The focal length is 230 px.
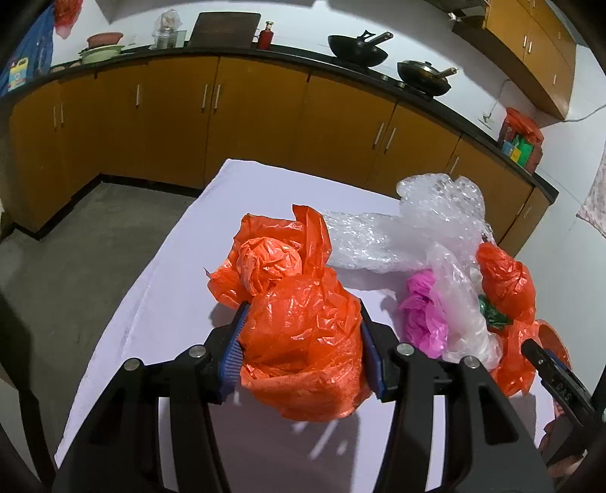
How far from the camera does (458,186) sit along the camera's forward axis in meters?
0.159

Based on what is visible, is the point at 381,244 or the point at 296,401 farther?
the point at 381,244

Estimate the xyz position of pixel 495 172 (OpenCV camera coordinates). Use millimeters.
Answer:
(1086, -415, 923)

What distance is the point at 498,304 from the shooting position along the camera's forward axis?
19.2cm

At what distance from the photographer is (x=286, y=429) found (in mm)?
122

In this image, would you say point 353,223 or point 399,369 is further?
point 353,223

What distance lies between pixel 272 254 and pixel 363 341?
0.180 ft

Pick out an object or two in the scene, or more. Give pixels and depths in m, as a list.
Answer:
- crumpled orange plastic bag (299, 326): 0.083 m
- white table (182, 284): 0.184 m

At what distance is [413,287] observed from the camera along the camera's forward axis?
0.703ft

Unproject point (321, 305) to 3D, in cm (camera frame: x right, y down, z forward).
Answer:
(0.8, 2.3, 9.1)

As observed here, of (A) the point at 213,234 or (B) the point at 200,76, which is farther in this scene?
(B) the point at 200,76

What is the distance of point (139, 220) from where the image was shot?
0.926 meters

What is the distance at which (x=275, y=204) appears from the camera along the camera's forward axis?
0.315 m

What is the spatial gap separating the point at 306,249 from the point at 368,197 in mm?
336

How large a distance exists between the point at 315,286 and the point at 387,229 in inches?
6.06

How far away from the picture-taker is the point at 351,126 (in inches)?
34.54

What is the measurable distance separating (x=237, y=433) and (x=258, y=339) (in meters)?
0.095

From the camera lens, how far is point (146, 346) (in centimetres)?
13.3
